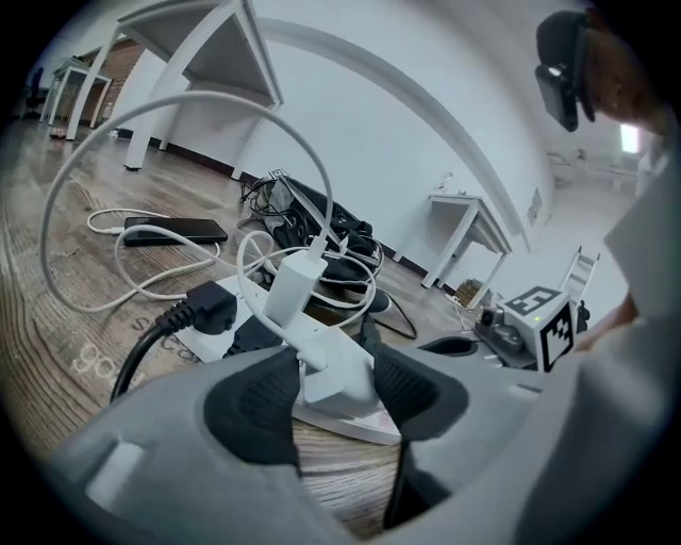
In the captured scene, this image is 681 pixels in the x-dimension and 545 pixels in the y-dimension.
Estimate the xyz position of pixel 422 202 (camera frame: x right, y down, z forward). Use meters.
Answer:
(0.809, -0.653, 1.417)

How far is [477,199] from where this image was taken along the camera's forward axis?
88.1 centimetres

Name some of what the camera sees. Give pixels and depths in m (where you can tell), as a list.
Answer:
- black plug (202, 310): 0.081 m
- white charger (336, 382)
- taller white adapter (294, 282): 0.112 m
- black phone (176, 230)

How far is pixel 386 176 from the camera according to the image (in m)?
1.279

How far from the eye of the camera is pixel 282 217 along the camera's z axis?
38.0 cm

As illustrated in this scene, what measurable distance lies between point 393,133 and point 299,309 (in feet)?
5.418

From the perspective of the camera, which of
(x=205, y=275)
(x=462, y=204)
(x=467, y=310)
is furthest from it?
(x=467, y=310)

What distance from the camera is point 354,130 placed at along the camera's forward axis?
108.8 cm

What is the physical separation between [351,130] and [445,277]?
6.179 feet

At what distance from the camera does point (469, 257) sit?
70.27 inches

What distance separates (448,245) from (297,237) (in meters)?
1.113

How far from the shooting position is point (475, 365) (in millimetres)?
110

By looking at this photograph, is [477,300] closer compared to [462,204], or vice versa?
[462,204]

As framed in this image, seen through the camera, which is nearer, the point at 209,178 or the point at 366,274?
the point at 366,274

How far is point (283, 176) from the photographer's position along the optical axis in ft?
1.544

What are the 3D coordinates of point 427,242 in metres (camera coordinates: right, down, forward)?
(0.933, -0.292, 1.601)

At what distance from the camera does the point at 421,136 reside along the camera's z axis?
1.151 metres

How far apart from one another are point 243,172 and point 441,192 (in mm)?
1818
